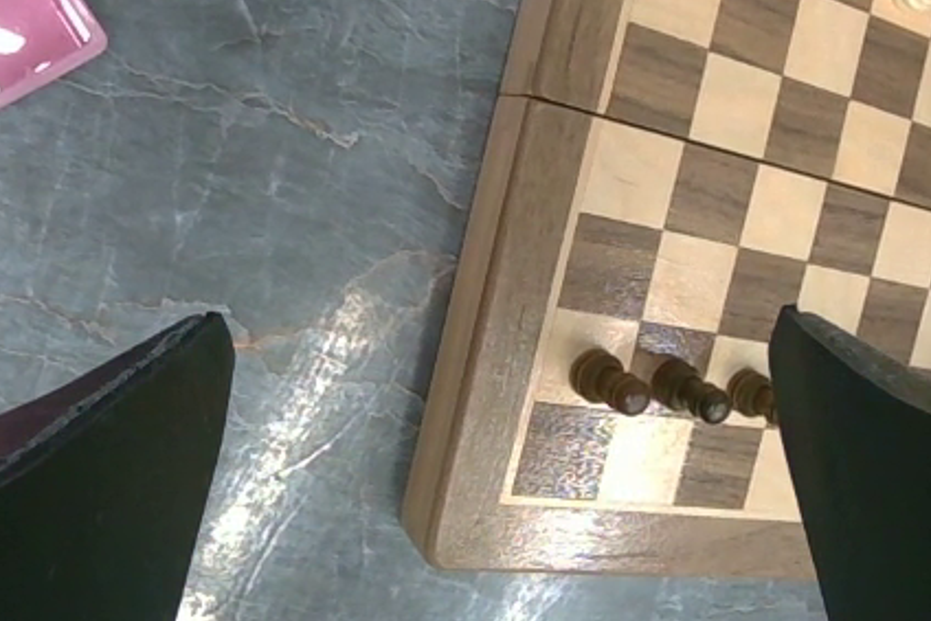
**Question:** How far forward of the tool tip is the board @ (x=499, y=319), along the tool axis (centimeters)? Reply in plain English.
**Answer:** 7.2 centimetres ahead.

